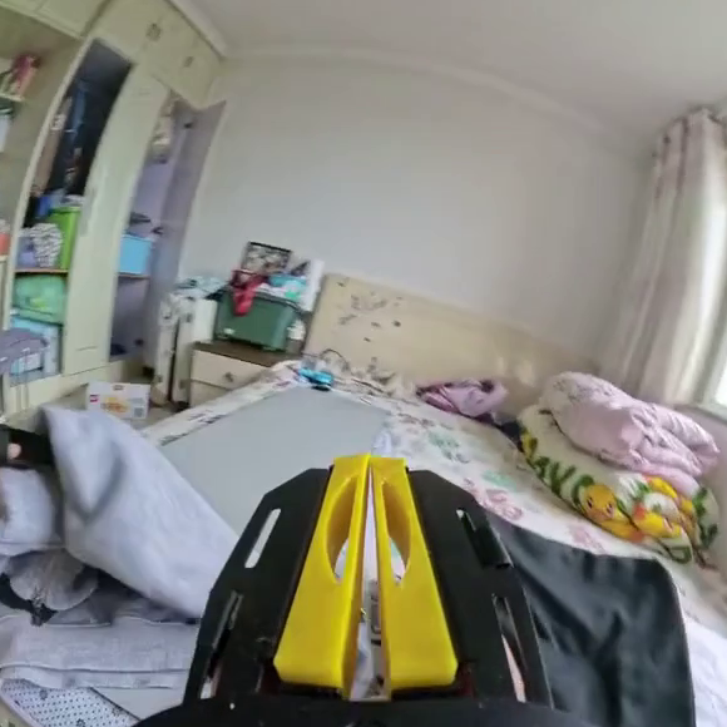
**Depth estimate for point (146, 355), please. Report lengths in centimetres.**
340.0 cm

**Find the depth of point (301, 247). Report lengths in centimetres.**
321.4 cm

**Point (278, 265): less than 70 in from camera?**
No

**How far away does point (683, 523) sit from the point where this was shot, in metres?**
1.089 m

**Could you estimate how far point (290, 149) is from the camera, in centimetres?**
313.8 cm

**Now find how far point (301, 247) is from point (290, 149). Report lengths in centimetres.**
101.2 cm

